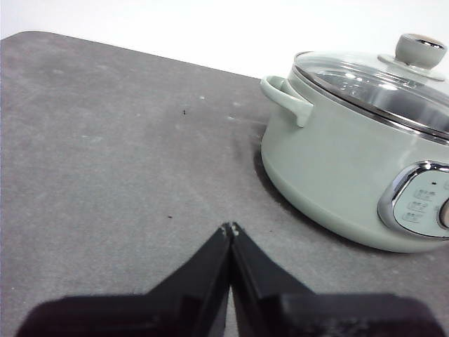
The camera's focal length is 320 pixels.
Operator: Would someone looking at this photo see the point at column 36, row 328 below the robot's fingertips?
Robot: yes
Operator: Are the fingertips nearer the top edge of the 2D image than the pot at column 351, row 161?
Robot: no
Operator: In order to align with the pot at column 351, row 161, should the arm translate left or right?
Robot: right
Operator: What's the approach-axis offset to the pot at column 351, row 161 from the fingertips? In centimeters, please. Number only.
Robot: 15.6
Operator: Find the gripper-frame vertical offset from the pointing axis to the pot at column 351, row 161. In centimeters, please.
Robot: down by 2.3
